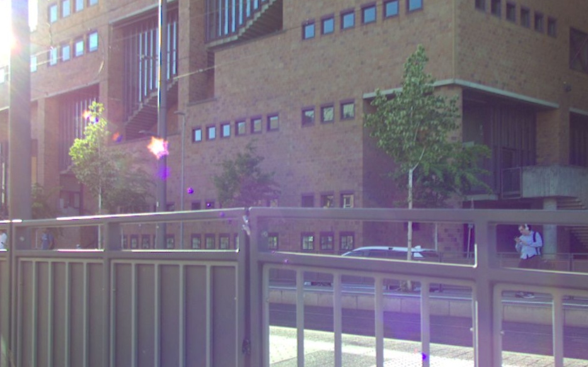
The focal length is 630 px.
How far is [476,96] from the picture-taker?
3075 centimetres

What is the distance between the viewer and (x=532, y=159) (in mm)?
34249

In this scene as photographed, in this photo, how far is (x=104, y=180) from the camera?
21.7 meters

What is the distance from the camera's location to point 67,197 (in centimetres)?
5325

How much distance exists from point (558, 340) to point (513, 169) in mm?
25378

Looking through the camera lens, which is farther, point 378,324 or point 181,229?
point 181,229

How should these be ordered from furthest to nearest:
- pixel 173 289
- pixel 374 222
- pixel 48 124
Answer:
pixel 48 124
pixel 374 222
pixel 173 289

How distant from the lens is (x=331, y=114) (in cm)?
3448

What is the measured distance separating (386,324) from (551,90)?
26.3m

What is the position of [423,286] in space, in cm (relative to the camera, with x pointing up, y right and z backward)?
(-244, 309, -1530)

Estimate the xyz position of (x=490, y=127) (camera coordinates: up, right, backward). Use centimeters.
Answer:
(264, 965, -3212)

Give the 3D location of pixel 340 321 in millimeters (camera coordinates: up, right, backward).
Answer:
(-2431, 827, -11288)

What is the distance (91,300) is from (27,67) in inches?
534

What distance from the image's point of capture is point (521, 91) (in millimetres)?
31775

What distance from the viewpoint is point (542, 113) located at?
3452 cm

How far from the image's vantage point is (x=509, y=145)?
33.1 m

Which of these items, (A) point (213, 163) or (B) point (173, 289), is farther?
(A) point (213, 163)

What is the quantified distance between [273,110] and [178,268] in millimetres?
15891

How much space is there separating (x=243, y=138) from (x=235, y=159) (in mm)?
1273

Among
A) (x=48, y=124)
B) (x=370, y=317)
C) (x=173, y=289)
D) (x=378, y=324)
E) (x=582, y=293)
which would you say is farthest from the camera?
(x=48, y=124)

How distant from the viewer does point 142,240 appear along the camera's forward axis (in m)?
2.17

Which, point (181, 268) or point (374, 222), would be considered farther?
point (374, 222)

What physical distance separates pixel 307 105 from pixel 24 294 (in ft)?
62.8
